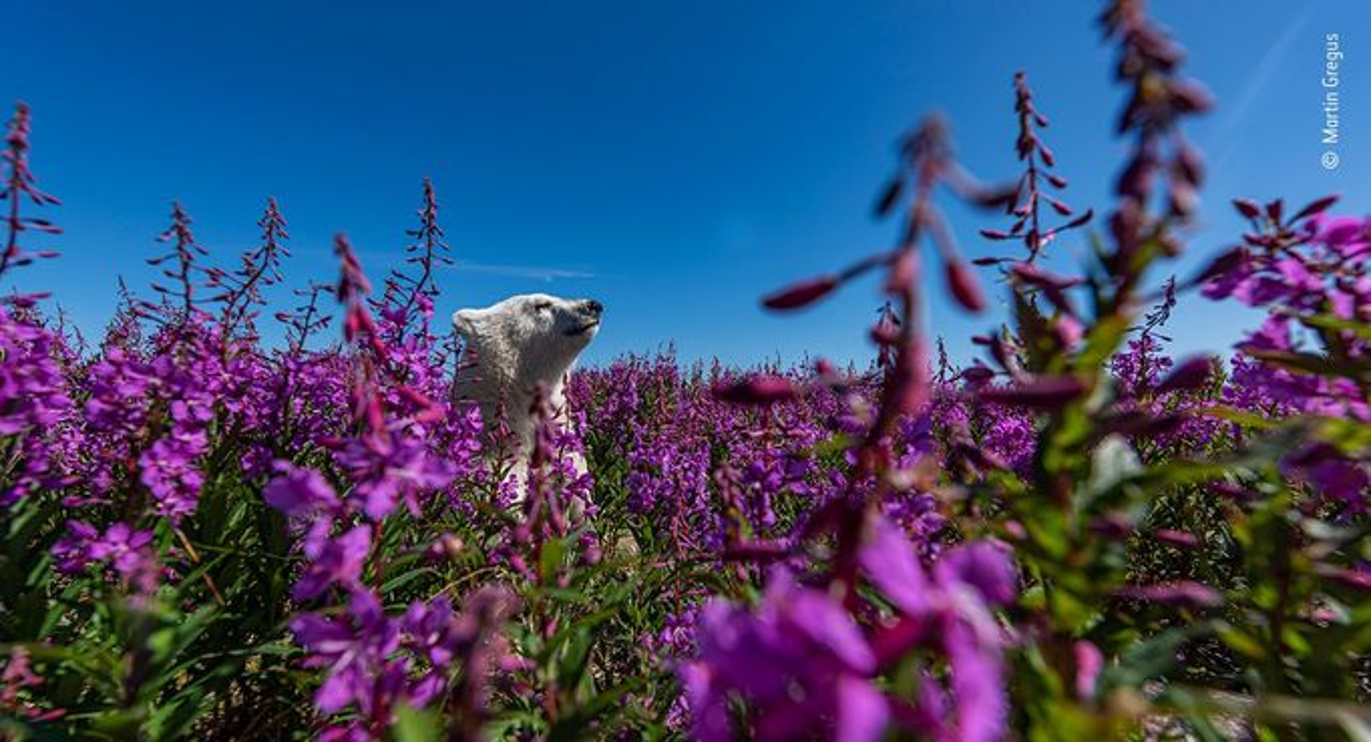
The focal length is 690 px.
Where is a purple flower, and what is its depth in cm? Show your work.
Position in the image: (334, 562)
Edges: (292, 596), (370, 531)
Size in pixels = √((370 - 292)² + (596 - 531)²) = 102 px
Real size ≈ 3.0 cm
Distance from the camera = focal length × real size / size in pixels = 690 × 3.0 / 102 = 20.3 cm
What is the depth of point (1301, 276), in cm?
22.8
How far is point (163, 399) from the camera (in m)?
0.305
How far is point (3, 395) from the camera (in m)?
0.287
